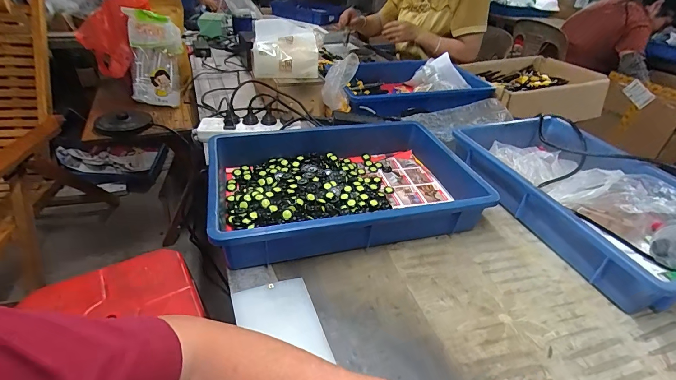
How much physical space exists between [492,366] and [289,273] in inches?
10.59

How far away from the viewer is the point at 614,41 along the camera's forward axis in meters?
1.50

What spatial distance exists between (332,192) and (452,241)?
0.21m

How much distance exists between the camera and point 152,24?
940mm

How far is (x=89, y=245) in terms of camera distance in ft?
4.12

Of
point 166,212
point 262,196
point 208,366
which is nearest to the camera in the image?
point 208,366

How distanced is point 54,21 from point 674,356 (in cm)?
177.4

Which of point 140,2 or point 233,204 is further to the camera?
point 140,2

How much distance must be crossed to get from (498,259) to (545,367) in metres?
0.17

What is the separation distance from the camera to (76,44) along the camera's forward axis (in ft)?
3.68

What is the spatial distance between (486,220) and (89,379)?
0.57 m

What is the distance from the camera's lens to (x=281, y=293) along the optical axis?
1.422 ft

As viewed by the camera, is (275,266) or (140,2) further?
(140,2)

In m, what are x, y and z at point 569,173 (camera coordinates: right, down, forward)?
(0.456, -0.033, 0.666)

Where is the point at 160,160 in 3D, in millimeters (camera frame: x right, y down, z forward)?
(-826, -135, 1573)

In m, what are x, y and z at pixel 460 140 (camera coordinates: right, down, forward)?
(0.250, -0.101, 0.691)

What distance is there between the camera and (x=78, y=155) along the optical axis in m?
1.47

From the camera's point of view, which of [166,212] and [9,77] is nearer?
[9,77]

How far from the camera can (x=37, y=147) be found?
3.290 feet

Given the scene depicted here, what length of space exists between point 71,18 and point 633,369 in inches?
70.57

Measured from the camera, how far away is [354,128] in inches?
27.22

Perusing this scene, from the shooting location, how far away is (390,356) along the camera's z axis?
387 millimetres

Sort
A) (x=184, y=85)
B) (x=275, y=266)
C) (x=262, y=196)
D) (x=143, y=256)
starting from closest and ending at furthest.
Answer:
(x=275, y=266)
(x=262, y=196)
(x=143, y=256)
(x=184, y=85)
